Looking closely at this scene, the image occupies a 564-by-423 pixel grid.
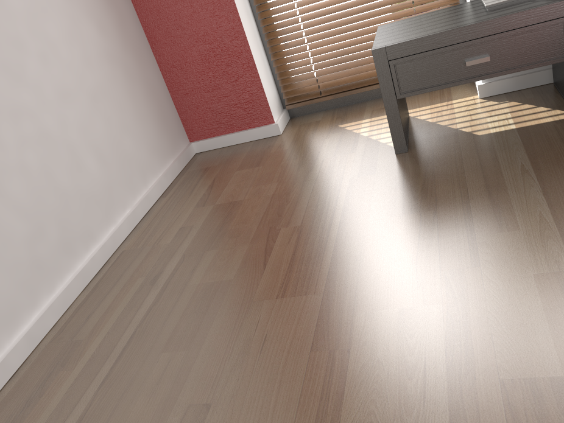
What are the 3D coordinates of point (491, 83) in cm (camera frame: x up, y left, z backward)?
(55, -91, -233)

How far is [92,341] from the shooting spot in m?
1.64

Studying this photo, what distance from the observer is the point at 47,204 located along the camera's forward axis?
6.16 feet

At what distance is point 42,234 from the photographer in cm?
184

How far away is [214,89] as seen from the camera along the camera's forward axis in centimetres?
275

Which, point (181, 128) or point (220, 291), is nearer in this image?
point (220, 291)

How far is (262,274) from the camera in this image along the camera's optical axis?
5.49 ft

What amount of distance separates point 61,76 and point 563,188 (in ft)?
5.85

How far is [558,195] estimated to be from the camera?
155 cm

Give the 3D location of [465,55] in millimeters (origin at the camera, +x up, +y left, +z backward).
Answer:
(552, -645, -1901)

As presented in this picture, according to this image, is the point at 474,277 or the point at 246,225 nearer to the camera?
the point at 474,277

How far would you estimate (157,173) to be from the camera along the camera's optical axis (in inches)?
101

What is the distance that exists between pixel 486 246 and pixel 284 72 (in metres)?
1.69

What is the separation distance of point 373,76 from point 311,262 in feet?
4.58

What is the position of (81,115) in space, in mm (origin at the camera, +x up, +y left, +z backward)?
(379, 787, -2126)

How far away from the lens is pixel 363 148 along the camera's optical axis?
7.53 ft

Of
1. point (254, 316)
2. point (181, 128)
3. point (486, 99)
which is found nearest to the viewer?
point (254, 316)

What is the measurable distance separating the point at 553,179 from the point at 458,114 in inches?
29.1

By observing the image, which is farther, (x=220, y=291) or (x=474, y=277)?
(x=220, y=291)

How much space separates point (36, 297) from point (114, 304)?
25cm

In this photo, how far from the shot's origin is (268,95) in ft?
9.02

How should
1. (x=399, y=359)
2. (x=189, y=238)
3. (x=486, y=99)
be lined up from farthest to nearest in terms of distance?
(x=486, y=99) → (x=189, y=238) → (x=399, y=359)

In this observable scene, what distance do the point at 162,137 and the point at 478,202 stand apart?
1609 mm
